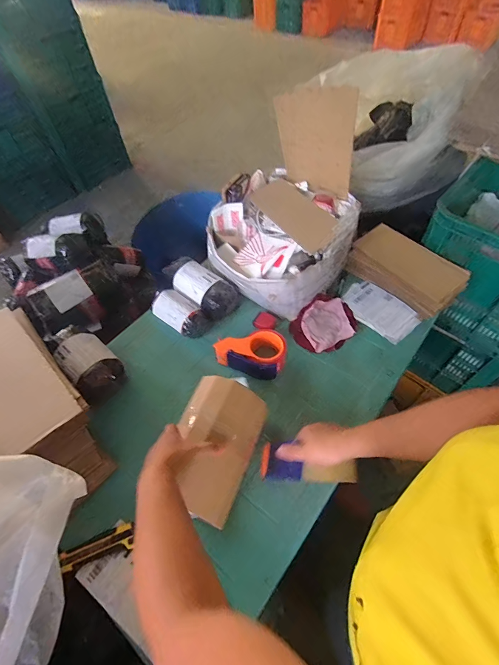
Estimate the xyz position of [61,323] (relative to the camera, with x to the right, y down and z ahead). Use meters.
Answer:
(-0.531, -0.026, 0.920)

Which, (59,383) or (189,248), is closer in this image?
(59,383)

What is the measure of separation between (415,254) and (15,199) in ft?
8.302

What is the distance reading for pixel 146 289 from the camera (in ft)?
3.917

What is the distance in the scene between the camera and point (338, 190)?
85.5 centimetres

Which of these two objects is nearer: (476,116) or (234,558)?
(234,558)

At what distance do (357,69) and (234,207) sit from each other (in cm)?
69.3

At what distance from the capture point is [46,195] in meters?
2.346

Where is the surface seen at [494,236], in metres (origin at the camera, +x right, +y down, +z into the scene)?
(0.511, -0.201, 0.678)

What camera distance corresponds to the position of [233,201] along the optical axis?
821 millimetres

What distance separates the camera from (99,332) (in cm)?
98.7

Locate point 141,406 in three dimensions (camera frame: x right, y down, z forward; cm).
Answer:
(-24.4, 16.7, 73.7)

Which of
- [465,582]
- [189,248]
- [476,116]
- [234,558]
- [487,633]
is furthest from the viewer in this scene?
[189,248]

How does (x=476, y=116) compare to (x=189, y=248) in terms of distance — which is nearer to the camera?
(x=476, y=116)

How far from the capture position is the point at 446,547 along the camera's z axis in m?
0.207

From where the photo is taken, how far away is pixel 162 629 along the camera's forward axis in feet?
0.866

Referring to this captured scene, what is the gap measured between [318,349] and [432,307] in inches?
10.57

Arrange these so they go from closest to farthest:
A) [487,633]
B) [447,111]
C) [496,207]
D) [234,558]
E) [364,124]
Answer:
1. [487,633]
2. [234,558]
3. [447,111]
4. [496,207]
5. [364,124]

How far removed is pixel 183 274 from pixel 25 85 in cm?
224.1

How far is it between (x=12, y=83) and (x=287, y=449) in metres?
2.742

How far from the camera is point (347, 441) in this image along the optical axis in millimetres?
465

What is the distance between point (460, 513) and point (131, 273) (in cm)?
111.6

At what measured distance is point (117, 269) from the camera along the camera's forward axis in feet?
3.494
